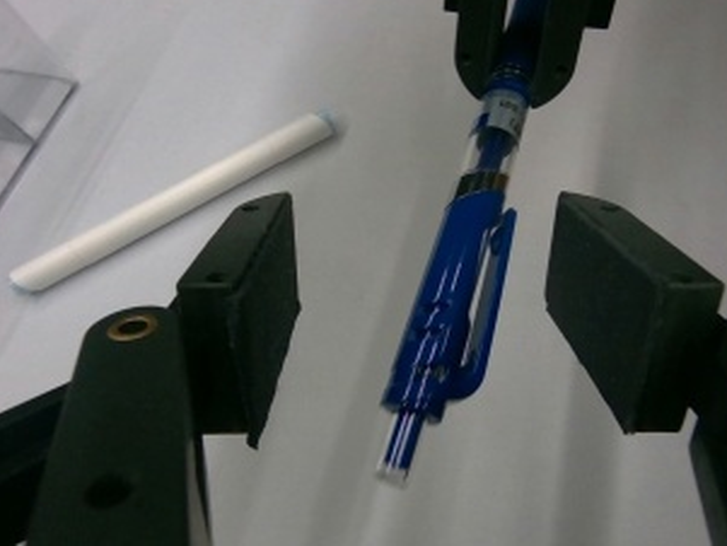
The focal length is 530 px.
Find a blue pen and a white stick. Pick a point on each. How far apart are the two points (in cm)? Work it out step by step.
Blue pen: pixel (438, 375), depth ≈ 9.0 cm
White stick: pixel (76, 254), depth ≈ 21.3 cm
Offset across the image ≈ 13.7 cm
Depth offset = 21.3 − 9.0 = 12.3 cm
Straight-line distance = √(offset across the image² + depth offset²) = √(13.7² + 12.3²) = 18.4 cm
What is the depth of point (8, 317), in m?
0.217
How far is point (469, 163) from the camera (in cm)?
11.2
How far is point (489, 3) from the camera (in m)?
0.116
